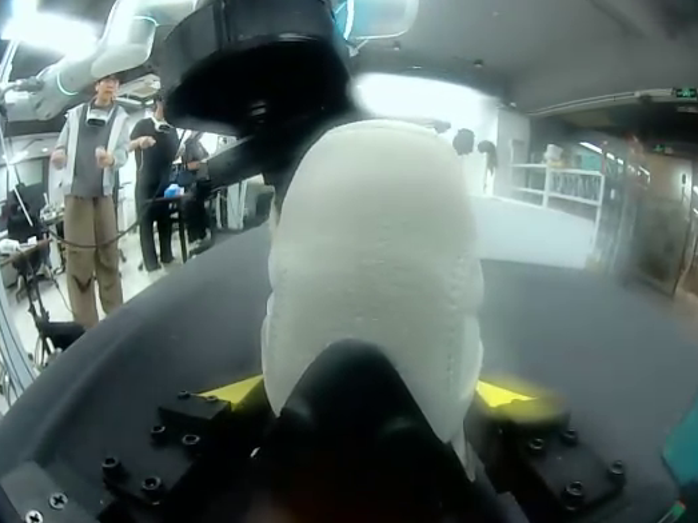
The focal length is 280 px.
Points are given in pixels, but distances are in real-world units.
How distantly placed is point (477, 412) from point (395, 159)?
8.8 centimetres

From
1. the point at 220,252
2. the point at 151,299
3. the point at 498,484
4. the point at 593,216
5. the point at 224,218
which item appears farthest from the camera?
the point at 593,216

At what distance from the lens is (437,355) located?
7.3cm

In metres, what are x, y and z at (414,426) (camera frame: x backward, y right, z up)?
(-0.061, 0.016, -0.041)

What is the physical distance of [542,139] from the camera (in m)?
3.686

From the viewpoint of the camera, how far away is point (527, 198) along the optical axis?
12.907ft

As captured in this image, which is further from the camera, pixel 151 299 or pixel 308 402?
pixel 151 299

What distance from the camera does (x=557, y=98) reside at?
9.337ft

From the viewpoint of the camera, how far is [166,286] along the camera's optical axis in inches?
10.29

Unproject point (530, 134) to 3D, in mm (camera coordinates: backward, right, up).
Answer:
(-3820, 3107, 2316)

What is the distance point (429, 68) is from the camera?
3713 mm

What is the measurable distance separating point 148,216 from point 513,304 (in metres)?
2.678

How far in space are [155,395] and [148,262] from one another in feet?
8.892

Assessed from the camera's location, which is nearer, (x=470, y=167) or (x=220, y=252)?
(x=220, y=252)

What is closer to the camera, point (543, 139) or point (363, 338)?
point (363, 338)

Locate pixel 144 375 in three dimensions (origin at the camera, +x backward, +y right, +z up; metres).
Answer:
(-0.129, -0.127, -0.066)

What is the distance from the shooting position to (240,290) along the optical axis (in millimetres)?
262

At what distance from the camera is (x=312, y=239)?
0.081 meters

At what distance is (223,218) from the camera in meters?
2.022

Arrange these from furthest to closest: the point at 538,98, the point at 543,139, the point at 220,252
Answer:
the point at 543,139
the point at 538,98
the point at 220,252

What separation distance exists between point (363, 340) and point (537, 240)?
18.07 inches

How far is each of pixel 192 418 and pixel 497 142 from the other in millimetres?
5180

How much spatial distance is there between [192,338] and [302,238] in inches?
5.88
